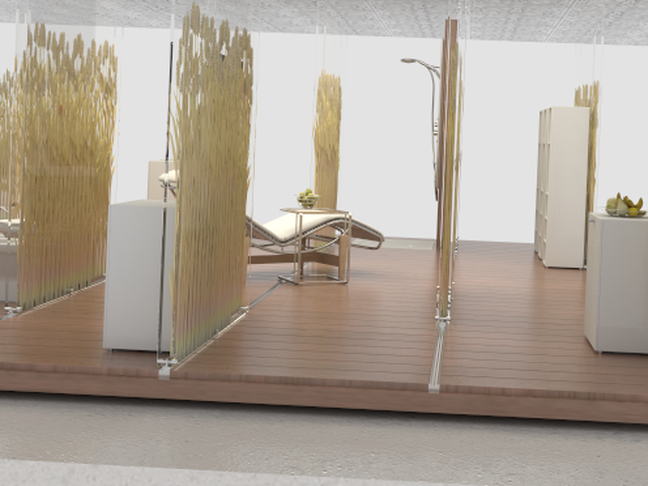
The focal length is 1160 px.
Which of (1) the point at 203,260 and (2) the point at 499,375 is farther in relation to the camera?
(1) the point at 203,260

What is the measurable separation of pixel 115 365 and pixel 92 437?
68 cm

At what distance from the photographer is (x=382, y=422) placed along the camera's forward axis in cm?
530

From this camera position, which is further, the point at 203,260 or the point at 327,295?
the point at 327,295

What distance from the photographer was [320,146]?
1041 cm

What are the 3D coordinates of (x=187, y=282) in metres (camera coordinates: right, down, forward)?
(-0.65, 0.19, 5.66)

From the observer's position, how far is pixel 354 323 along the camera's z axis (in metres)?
7.02

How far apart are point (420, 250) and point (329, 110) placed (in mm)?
1831

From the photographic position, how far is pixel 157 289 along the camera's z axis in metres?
5.86

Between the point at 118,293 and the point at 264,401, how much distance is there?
1.01 metres

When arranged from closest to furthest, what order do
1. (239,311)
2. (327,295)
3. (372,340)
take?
(372,340) → (239,311) → (327,295)

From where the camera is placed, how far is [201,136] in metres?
5.77

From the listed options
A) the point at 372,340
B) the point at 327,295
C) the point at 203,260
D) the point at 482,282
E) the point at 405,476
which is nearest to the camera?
the point at 405,476

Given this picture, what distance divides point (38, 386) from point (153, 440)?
35.0 inches

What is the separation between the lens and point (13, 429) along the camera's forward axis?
504cm

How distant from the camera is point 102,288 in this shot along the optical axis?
27.0 ft

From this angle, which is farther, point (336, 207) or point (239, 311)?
point (336, 207)

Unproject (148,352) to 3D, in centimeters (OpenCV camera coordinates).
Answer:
(-87, 54, 594)

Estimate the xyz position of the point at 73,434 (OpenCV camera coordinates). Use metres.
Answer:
(-1.03, 0.79, 4.98)

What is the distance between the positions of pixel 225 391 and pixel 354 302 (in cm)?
257

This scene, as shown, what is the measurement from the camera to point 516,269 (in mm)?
10246

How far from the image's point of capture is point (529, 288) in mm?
8977

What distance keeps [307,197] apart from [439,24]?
8199mm
